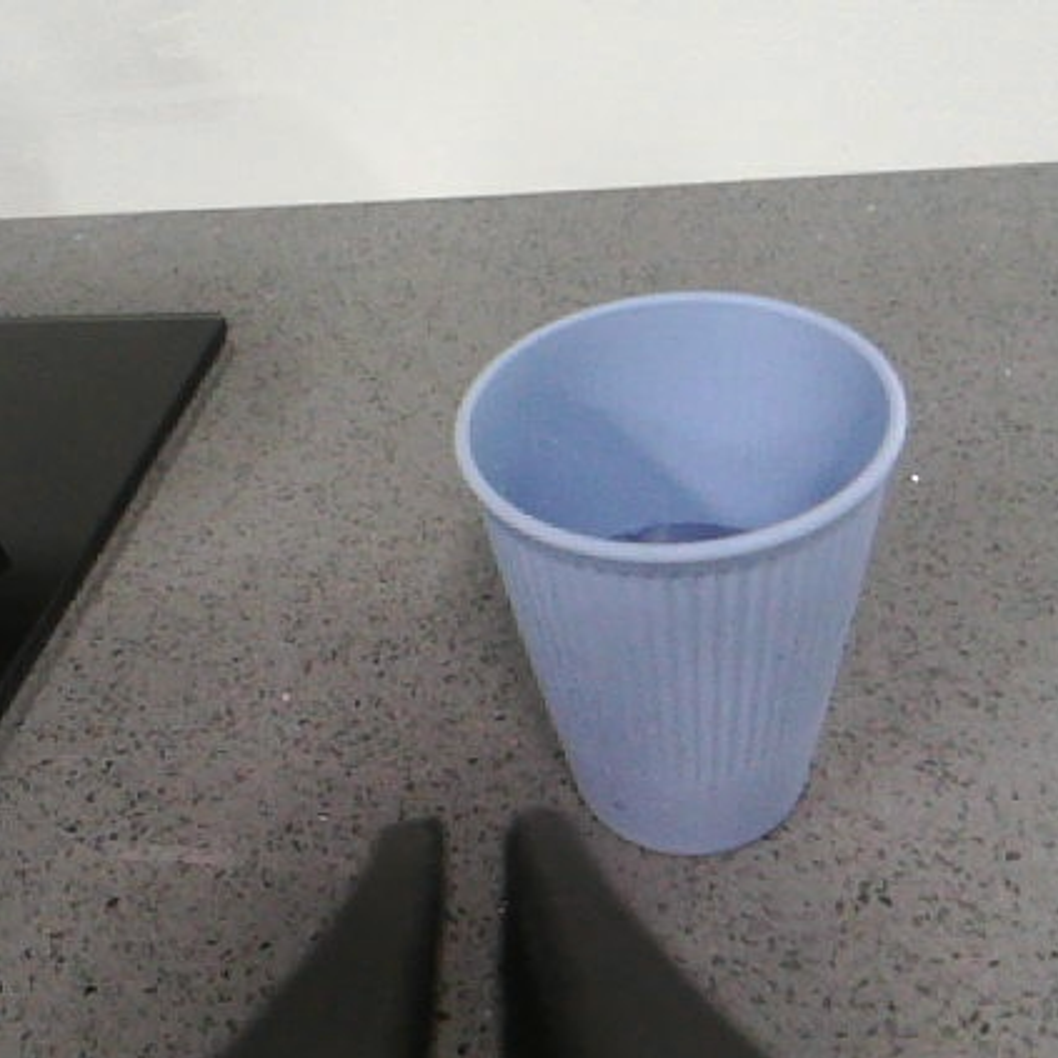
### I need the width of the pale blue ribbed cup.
~74 millimetres

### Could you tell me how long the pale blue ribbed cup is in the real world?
~112 millimetres

